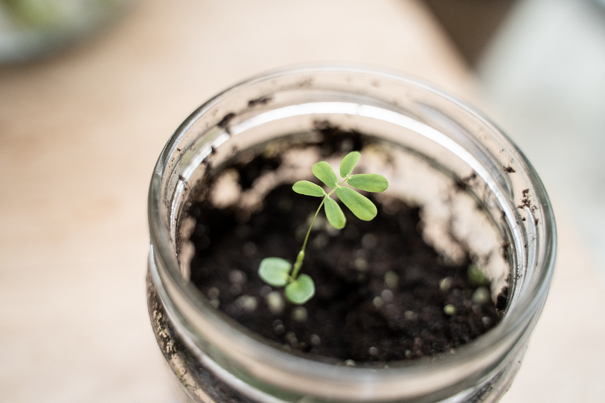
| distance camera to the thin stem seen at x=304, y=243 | 12 centimeters |
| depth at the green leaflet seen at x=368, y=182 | 12 centimeters |
